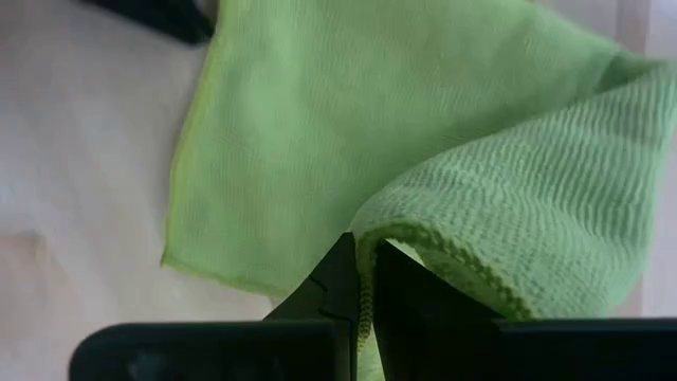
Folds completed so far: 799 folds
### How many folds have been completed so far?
799 folds

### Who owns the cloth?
The photo can't tell me that.

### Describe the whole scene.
A light green, ribbed cloth is spread over a pale surface with a wood-like look, and part of it is lifted and folded over. The black jaws at the bottom of the view hold its edge. Part of another dark object shows at the top left.

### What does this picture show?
A black gripper is pinching the edge of a green cloth that lies on a pale, wood-like surface.

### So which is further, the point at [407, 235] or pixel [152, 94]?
Pixel [152, 94].

